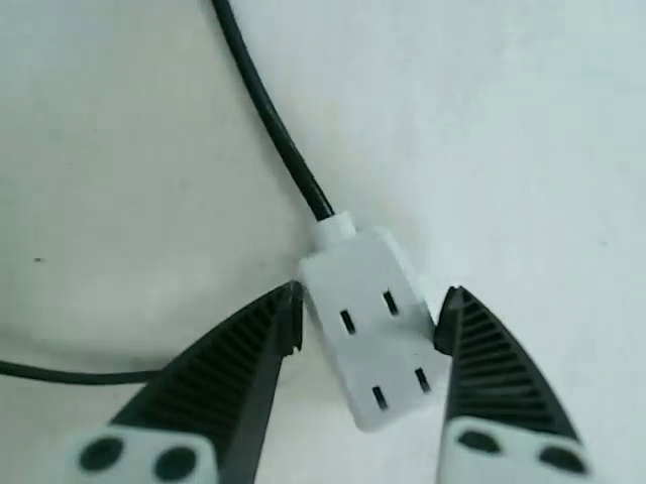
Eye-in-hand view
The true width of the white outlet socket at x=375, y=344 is thirty-one millimetres.
